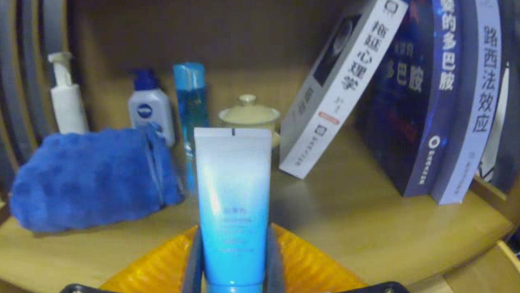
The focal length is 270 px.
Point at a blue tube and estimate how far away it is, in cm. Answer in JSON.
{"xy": [232, 215], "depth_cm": 12.3}
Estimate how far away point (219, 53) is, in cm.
39.8
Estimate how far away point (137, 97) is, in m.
0.35
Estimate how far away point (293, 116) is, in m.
0.36
